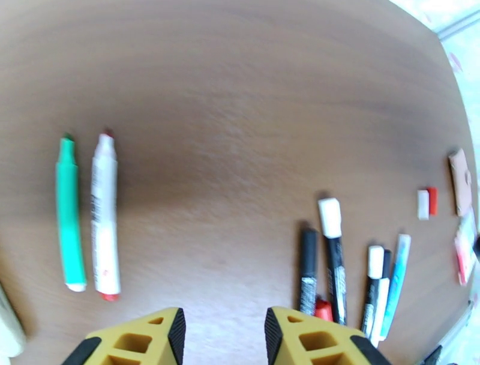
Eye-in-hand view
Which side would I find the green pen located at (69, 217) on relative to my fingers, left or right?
I'd say left.
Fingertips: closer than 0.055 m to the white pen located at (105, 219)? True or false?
False.
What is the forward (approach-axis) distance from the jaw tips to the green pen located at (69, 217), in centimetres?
Around 8 cm to go.
